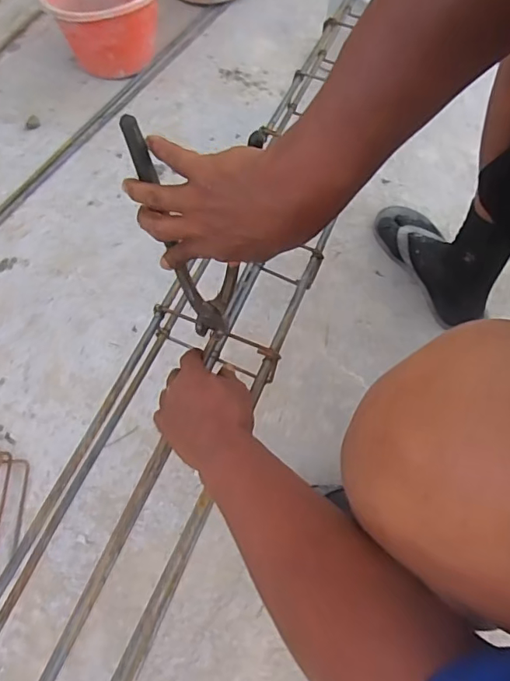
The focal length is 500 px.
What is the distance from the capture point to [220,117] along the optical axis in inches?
40.76

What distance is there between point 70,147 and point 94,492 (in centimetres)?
65.2

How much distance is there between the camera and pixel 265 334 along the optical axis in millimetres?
799

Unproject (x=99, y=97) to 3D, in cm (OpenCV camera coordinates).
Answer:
(-33.3, -52.1, 103.1)

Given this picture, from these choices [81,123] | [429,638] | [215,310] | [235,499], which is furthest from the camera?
[81,123]

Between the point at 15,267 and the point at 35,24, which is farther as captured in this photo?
the point at 35,24

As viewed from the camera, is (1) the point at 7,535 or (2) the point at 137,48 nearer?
(1) the point at 7,535

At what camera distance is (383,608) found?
0.256m

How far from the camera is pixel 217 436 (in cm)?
39.8

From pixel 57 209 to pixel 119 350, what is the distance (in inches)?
12.22

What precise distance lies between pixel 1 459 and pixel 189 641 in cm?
33.9

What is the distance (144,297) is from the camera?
31.47 inches

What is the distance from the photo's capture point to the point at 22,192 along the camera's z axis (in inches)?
35.01

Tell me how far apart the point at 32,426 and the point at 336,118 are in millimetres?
625

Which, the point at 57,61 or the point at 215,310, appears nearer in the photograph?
the point at 215,310

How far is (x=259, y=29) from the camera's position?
119.9 centimetres

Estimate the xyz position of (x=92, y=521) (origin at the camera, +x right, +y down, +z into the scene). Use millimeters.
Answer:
(-215, 236, 673)

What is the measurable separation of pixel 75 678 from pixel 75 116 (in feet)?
3.158

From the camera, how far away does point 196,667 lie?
2.032 feet

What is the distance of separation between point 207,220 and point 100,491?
0.471m

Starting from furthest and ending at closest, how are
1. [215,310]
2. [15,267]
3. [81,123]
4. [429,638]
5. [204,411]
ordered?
[81,123] > [15,267] > [215,310] > [204,411] > [429,638]

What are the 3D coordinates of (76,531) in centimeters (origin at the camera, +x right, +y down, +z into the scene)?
(-23.3, 24.6, 66.4)

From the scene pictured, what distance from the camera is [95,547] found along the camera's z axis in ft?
2.169
